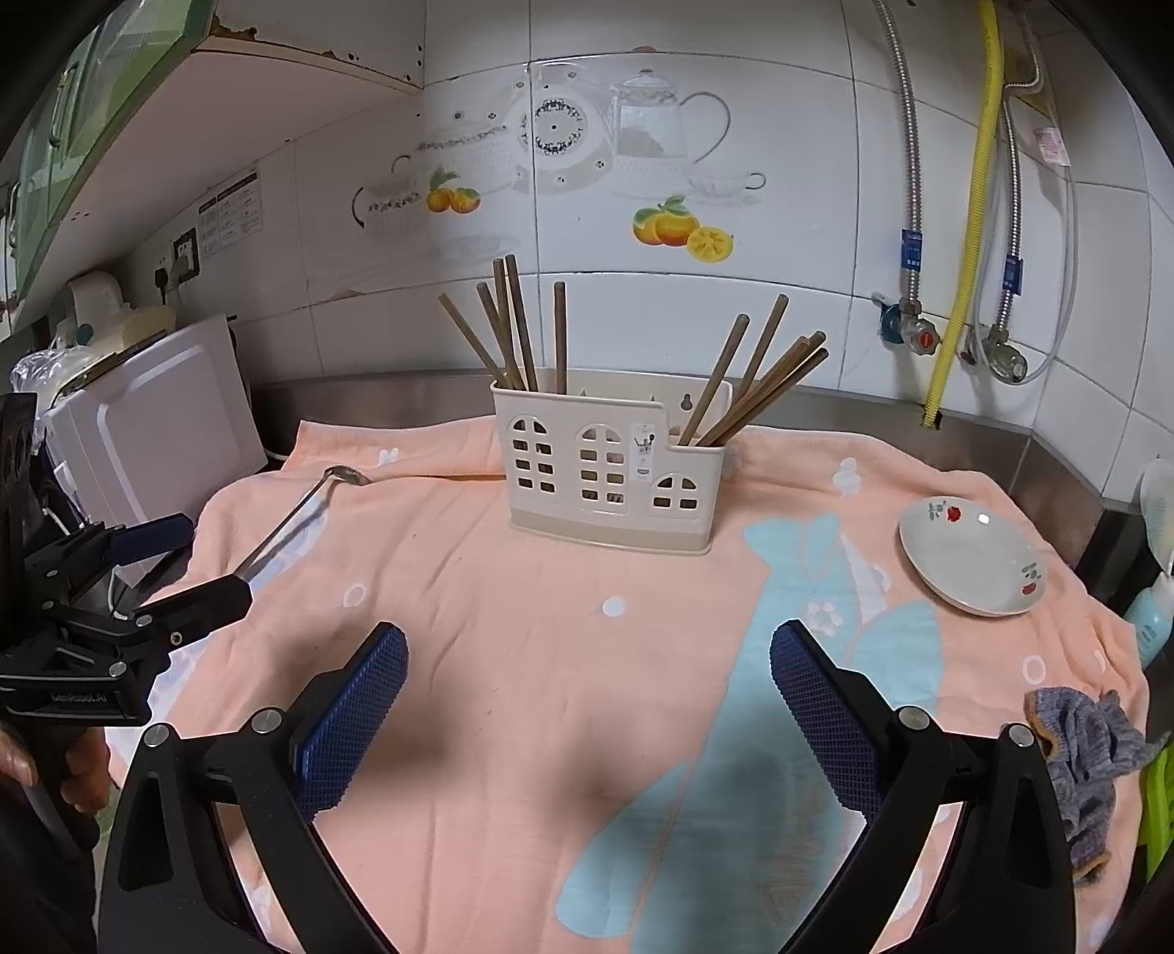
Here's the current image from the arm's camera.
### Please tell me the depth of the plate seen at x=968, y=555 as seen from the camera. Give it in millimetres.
Roughly 345 millimetres

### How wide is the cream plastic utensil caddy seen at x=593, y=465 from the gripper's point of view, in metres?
Roughly 0.188 metres

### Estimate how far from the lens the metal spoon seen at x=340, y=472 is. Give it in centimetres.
Roughly 46.8 centimetres

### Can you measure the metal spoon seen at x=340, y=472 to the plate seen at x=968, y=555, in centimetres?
Roughly 70.3 centimetres

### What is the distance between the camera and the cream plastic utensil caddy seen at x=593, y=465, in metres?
Roughly 0.368 metres

